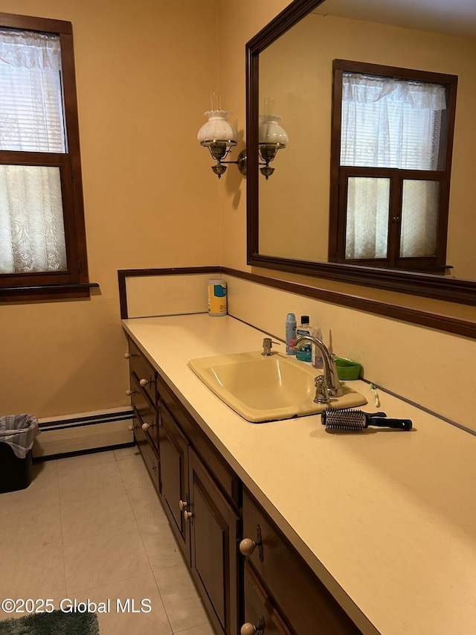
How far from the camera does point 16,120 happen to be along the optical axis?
93.7 inches

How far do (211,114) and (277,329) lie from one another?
42.3 inches

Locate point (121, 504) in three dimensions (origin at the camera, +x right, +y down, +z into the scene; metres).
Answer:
(-0.56, 0.89, 2.30)

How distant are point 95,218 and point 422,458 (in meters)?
2.10

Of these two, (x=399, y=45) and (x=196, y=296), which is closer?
(x=399, y=45)

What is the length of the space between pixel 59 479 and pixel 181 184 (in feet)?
5.66

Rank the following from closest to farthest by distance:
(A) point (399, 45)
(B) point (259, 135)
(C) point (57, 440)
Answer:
(A) point (399, 45) < (B) point (259, 135) < (C) point (57, 440)

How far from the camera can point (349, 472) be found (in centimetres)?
100

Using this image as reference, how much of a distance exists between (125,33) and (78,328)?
1575 millimetres

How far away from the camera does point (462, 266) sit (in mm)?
1153

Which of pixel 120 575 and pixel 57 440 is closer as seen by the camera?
pixel 120 575

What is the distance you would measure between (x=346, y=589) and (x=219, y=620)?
861mm

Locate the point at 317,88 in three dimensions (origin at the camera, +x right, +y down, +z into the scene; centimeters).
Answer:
(29, -82, 174)

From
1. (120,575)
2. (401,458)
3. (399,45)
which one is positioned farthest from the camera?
(120,575)

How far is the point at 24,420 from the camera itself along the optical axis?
8.34 ft

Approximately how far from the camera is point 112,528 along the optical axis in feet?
6.96

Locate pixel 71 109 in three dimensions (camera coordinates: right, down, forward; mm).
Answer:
(-846, -1060, 2453)

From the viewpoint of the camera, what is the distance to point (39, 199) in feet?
8.11

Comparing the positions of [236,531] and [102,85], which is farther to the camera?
[102,85]

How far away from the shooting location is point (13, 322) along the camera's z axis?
252 cm

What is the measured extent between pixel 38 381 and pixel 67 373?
0.51 ft

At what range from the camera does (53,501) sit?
2.33m

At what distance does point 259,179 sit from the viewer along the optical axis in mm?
2252
